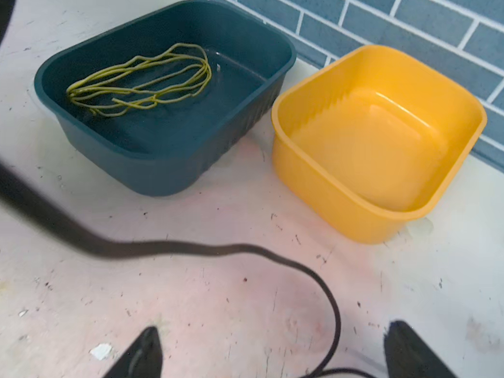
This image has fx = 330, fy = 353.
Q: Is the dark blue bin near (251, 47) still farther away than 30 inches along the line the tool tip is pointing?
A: No.
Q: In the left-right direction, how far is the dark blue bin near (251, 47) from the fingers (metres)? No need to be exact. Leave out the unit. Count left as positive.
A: 0.02
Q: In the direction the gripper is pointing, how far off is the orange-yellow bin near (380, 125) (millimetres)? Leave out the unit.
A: 327
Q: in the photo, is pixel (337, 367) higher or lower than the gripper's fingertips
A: Lower.
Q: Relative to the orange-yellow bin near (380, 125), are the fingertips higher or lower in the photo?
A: Lower.
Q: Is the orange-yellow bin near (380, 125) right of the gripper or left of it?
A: right
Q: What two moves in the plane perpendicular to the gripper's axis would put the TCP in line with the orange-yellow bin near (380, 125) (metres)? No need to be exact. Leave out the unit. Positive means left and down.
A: -0.15, 0.07
